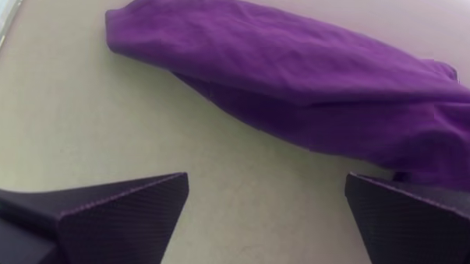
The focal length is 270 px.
(1) How far back from the lens is the t-shirt located at (299, 60)? No need to be exact.
Solution: roughly 20 centimeters
(2) Estimate the camera's range to point (114, 250). No need to be exact.
Solution: roughly 6 centimeters
(3) Camera distance of point (112, 145)? No need to be exact.
Solution: roughly 22 centimeters
(4) Camera-to-point (198, 182) range? No need to be exact.
Solution: roughly 22 centimeters
